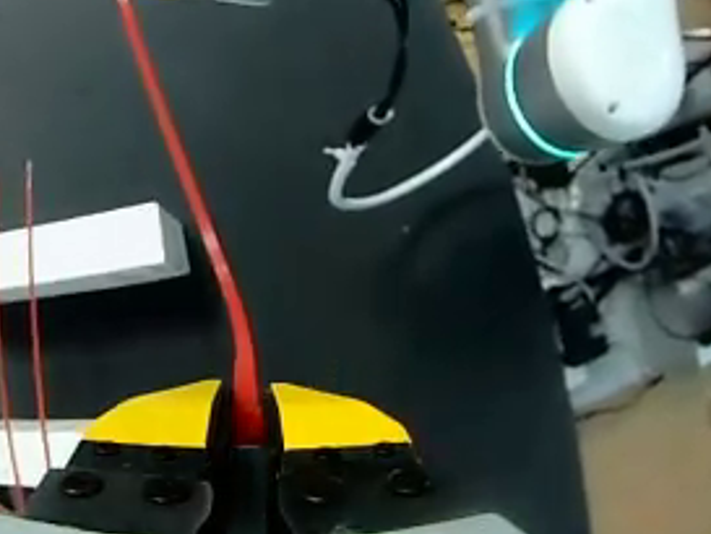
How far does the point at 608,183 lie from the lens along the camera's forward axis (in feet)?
4.255

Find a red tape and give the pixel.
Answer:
[178,170]

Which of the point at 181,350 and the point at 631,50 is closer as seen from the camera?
the point at 631,50

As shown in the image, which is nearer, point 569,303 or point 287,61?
point 287,61

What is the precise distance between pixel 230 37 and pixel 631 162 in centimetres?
91.1

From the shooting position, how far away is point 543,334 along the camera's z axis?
0.638 metres

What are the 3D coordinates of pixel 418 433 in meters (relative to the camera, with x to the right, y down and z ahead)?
(0.076, 0.193, 0.617)

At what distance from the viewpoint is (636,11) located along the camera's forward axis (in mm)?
276

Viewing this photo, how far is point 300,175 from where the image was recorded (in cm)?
64.0

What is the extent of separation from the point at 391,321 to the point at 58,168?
1.490ft

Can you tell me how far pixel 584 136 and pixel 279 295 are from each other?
394 mm

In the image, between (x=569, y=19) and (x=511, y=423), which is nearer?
(x=569, y=19)

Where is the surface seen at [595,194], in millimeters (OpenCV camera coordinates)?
(616, -156, 1311)

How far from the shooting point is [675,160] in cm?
119.0

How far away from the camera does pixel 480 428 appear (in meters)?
0.620

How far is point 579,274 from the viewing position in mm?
1312

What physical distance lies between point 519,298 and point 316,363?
0.247 m

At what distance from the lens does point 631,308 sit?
129.5 centimetres
